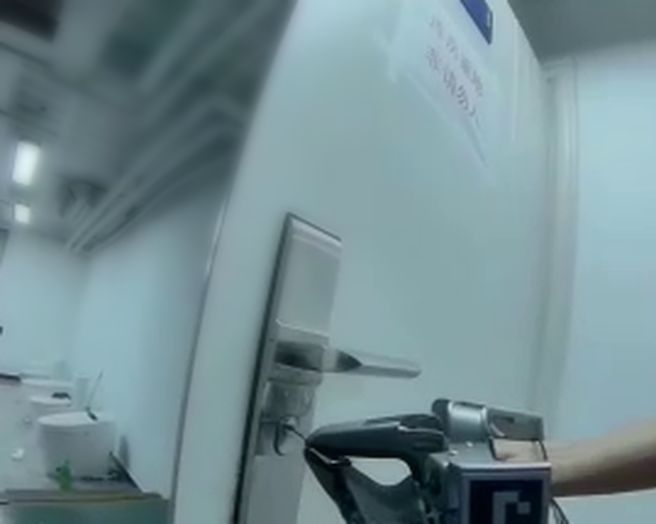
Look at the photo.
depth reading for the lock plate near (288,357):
33.8 centimetres
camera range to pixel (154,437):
287.9 centimetres
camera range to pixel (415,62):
53.3 centimetres
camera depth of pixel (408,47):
52.2 centimetres
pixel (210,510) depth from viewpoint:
27.3 centimetres
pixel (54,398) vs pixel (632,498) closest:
pixel (632,498)
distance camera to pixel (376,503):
24.4 centimetres
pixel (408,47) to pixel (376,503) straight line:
58.6 centimetres
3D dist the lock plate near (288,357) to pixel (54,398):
460.0 centimetres
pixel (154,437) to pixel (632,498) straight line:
338.0 centimetres
